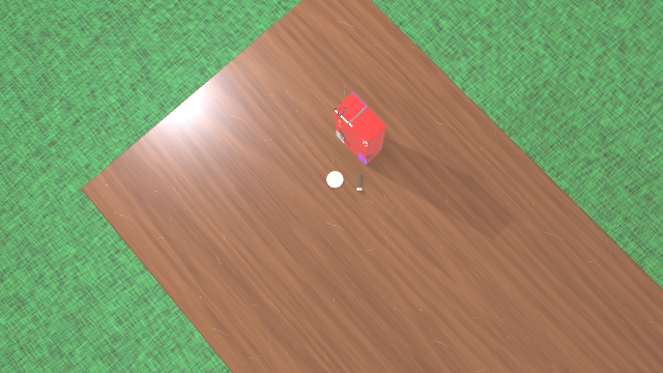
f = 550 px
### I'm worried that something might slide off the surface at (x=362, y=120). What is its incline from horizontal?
0°

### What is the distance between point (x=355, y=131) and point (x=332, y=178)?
13.4 centimetres

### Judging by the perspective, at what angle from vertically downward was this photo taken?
10°

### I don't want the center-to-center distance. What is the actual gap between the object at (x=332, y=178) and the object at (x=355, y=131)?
3.3 centimetres

